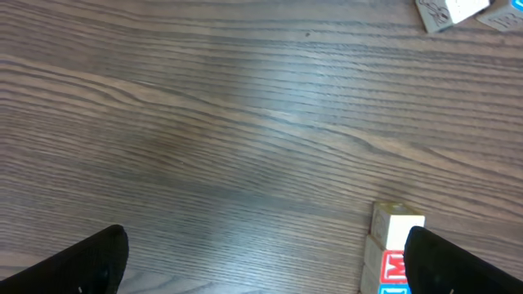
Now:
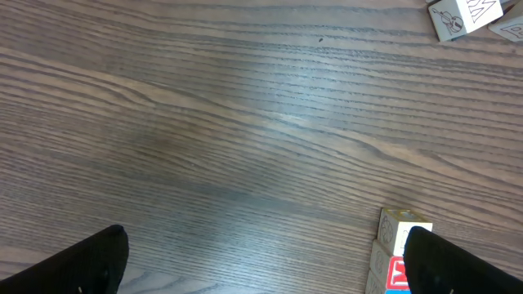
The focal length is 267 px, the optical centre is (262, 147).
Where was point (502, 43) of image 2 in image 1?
[491, 33]
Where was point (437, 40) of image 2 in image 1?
[425, 32]
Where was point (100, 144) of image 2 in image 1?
[89, 145]
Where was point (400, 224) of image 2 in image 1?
[392, 217]
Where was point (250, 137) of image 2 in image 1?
[240, 134]
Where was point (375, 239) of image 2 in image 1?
[368, 234]
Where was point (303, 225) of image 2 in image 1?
[296, 222]
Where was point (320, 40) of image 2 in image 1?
[307, 35]
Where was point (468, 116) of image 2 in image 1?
[459, 107]
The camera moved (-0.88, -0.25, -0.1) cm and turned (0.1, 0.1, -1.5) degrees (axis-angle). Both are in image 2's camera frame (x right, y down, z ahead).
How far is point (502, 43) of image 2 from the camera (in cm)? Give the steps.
In image 1: (491, 33)
Lens distortion: small
Corrected for the turn = (491, 33) rotated by (-0.1, -0.1, 1.5) degrees = (493, 40)
Shift in x = 493 − 502 = -9 px, too small to triangulate
Depth by eye ≈ 22.5 cm
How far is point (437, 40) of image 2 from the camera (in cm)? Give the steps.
In image 1: (425, 32)
Lens distortion: small
Corrected for the turn = (425, 32) rotated by (-0.1, -0.1, 1.5) degrees = (427, 37)
Shift in x = 427 − 437 = -10 px
Pixels from centre = 427 − 262 = 165 px
Depth = (focal length × move right − pixels from centre × move ahead) ÷ shift = (267 × (-0.88) − 165 × (-0.1)) ÷ (-10) = (-234.96 − (-16.5)) ÷ (-10) = -218.46 ÷ (-10) = 21.8 cm
